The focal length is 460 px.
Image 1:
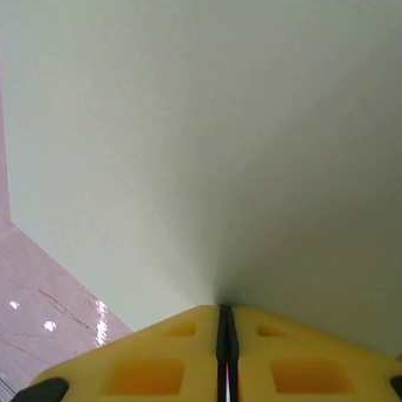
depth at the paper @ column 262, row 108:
2.7 in
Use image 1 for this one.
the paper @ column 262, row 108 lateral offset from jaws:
0.2 in to the right
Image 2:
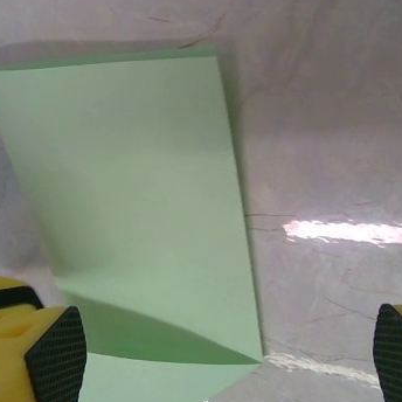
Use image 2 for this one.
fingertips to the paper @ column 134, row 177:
2.7 in
